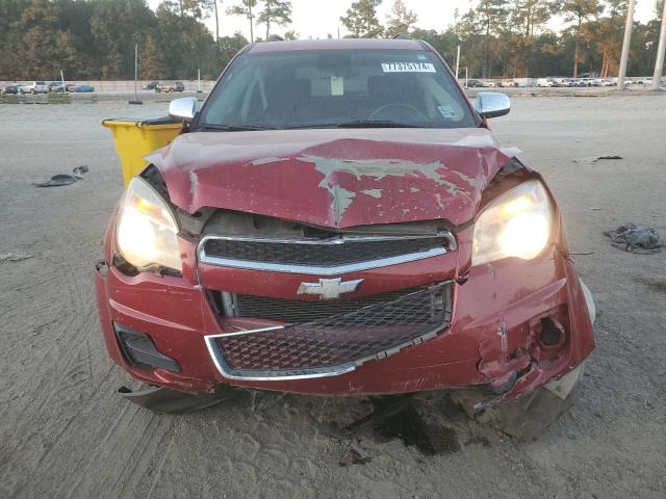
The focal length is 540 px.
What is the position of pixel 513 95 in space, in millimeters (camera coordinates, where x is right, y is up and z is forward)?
(12301, 10529, 36969)

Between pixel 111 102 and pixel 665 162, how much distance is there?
99.5ft

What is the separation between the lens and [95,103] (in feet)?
102

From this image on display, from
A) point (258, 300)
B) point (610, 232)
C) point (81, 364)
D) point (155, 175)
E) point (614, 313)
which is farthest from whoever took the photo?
point (610, 232)

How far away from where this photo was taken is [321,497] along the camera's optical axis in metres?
1.94

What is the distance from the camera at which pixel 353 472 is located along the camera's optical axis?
205 centimetres

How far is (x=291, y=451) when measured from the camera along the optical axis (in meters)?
2.17

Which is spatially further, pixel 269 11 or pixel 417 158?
pixel 269 11

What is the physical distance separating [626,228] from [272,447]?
4419 mm

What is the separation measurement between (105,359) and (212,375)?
1322 millimetres

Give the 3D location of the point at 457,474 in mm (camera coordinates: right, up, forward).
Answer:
(465, -843, 2029)

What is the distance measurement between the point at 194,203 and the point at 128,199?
0.42 metres

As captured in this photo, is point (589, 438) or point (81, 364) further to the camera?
point (81, 364)

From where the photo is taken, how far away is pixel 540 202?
2.04 m

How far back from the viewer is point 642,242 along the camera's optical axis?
188 inches

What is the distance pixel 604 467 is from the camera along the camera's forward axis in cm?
205

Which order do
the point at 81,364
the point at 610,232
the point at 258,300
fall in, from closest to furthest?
the point at 258,300, the point at 81,364, the point at 610,232

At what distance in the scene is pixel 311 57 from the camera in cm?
354

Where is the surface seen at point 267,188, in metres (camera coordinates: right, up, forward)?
(-0.22, 0.21, 1.84)

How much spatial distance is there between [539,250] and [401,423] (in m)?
0.93

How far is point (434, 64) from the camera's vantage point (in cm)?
351

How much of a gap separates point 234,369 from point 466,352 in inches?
31.1

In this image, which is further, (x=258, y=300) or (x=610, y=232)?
(x=610, y=232)
